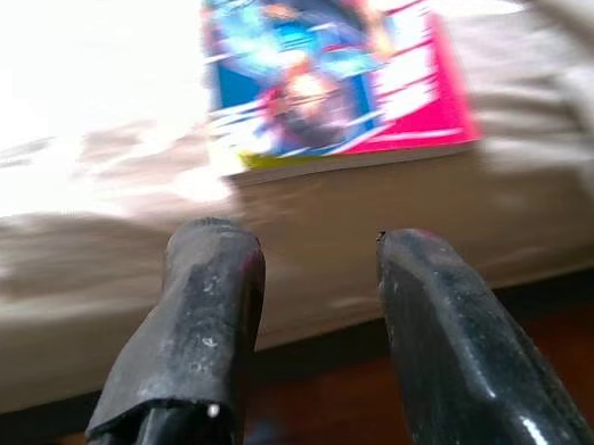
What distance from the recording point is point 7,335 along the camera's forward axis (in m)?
0.264

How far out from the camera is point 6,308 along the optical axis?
0.254 meters

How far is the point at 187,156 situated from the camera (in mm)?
254

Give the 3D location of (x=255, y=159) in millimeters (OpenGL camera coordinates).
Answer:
(-23, 35, -252)

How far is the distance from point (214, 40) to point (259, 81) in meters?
0.044

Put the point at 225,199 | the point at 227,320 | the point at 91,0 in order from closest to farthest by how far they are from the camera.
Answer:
the point at 227,320 < the point at 225,199 < the point at 91,0

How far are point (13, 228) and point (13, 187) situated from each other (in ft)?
0.075

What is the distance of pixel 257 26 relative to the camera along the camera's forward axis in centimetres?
28.5

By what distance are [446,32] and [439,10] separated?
18 millimetres

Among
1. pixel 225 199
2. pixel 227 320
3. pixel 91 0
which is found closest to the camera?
pixel 227 320

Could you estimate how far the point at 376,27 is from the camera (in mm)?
281

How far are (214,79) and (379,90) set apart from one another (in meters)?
0.097

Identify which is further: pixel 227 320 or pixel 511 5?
pixel 511 5

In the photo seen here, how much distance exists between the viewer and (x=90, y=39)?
0.948 feet

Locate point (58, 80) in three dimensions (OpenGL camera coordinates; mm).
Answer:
(-145, 86, -275)

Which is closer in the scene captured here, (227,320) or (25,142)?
(227,320)

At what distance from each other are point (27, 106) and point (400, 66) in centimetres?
22.1

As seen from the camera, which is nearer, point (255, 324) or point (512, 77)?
point (255, 324)

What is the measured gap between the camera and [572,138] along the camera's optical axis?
0.848 ft

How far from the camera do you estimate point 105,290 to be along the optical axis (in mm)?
260

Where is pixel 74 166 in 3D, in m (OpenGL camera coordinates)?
(-0.123, 0.031, -0.253)

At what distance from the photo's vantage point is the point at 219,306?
2.48 inches

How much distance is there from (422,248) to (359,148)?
0.176 m
